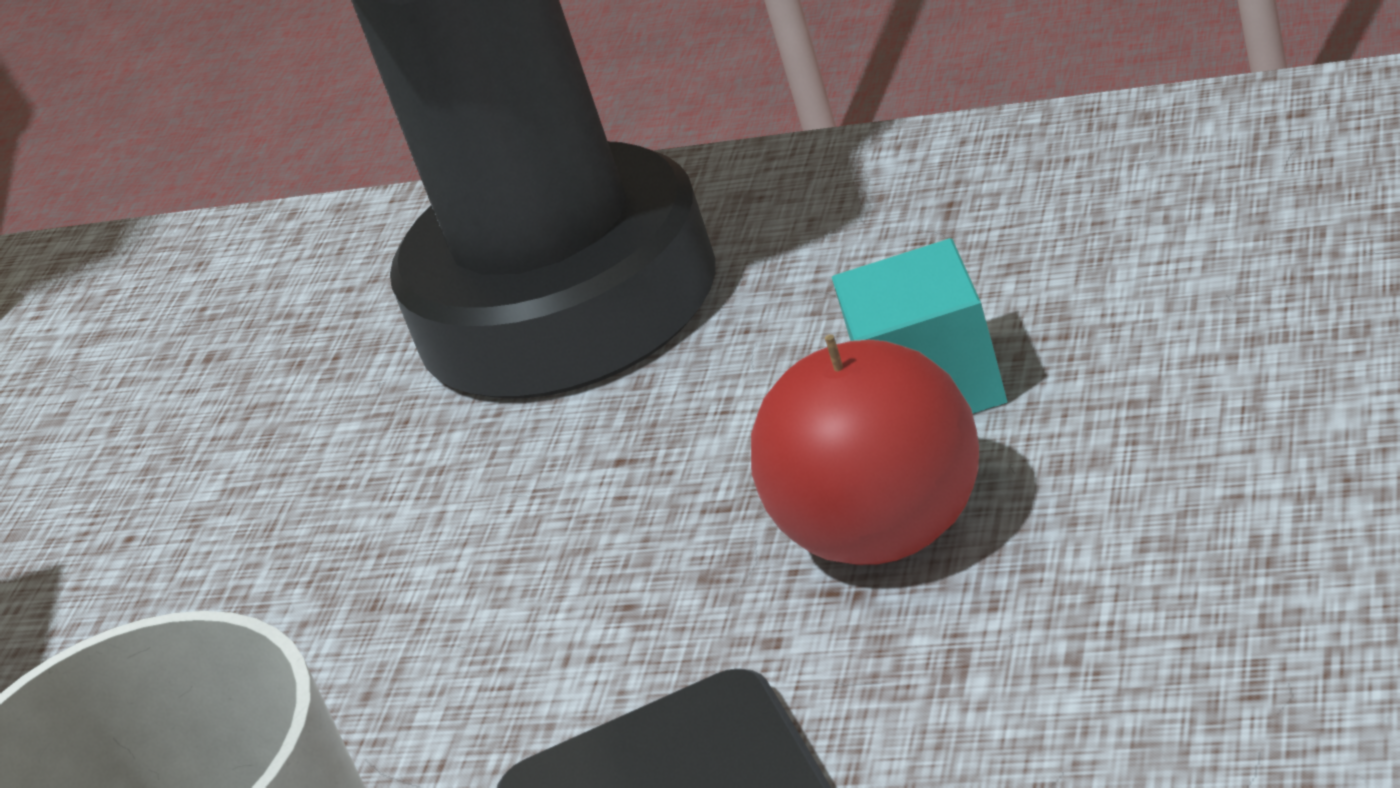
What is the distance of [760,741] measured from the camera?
668mm

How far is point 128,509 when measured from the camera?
0.85 meters

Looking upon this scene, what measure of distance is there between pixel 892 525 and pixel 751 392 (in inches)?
4.76

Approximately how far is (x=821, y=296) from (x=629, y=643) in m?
0.16

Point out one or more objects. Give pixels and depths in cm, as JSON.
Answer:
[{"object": "cube", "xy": [926, 315], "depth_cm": 74.7}]

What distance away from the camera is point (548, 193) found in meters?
0.82

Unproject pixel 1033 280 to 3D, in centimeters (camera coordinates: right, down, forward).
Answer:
(10.0, -3.4, 81.3)

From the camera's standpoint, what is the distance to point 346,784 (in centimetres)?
58.8

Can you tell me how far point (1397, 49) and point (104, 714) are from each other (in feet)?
5.79

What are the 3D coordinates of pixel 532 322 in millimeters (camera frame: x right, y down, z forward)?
(-51, -22, 815)

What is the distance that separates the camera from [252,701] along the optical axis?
0.62 metres

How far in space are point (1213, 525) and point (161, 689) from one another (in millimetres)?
270

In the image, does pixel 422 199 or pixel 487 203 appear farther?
pixel 422 199

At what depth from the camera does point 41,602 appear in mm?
820

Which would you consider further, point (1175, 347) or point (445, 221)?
point (445, 221)

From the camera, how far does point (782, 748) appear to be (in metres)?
0.66

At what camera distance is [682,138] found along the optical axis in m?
2.41

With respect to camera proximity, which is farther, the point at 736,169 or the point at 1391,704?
the point at 736,169
